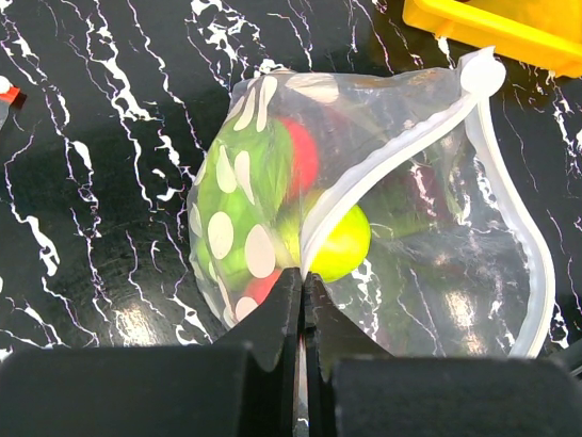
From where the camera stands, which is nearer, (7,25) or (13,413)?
(13,413)

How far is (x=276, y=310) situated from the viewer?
0.337 feet

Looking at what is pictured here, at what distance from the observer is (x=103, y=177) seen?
1.195 feet

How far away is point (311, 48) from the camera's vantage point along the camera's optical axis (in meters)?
0.407

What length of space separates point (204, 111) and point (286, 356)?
33.9 cm

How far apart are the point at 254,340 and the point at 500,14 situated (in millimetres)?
496

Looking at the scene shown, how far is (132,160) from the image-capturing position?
0.370 m

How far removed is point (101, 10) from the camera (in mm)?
374

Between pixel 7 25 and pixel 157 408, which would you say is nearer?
pixel 157 408

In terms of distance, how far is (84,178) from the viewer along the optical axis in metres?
0.362

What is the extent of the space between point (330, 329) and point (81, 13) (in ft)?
1.297

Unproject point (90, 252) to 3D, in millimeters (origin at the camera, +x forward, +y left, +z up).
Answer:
(358, 170, -29)

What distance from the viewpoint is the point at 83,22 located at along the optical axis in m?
0.371

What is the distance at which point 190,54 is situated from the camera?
0.385 m

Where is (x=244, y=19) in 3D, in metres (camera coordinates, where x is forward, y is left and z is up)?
(0.397, 0.044, 0.188)

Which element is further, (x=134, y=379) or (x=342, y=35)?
(x=342, y=35)

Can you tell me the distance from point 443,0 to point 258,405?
0.409 m

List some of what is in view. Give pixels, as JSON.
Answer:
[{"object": "shiny green fruit", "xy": [340, 247]}, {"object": "red fruit", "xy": [300, 155]}]
